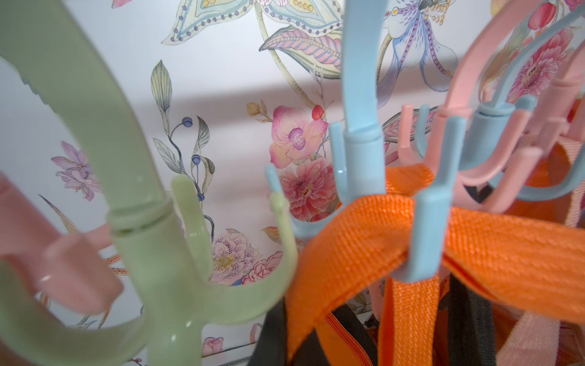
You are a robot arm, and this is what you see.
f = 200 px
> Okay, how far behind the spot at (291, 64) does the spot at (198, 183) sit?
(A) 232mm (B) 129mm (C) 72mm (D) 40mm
D
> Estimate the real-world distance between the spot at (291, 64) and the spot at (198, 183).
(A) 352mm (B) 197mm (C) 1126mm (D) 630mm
B
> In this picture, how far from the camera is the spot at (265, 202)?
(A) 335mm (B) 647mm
A
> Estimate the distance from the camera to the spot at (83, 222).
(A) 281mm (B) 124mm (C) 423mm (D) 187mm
A
